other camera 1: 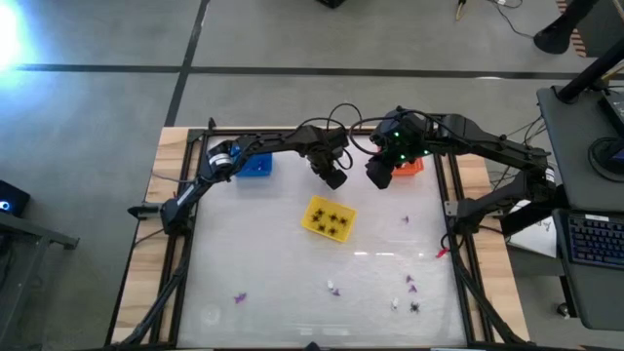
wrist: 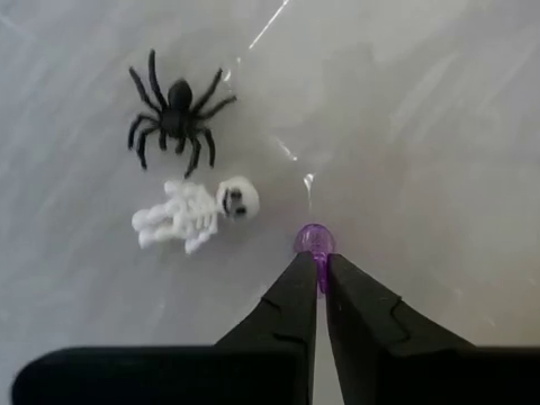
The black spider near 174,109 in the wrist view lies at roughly 0.101 m from the camera.
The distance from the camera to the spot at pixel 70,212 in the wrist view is 0.105 m.
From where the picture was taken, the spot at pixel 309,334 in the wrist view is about 0.062 m away.
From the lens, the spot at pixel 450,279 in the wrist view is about 0.128 m away.
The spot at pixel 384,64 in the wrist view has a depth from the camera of 0.111 m.
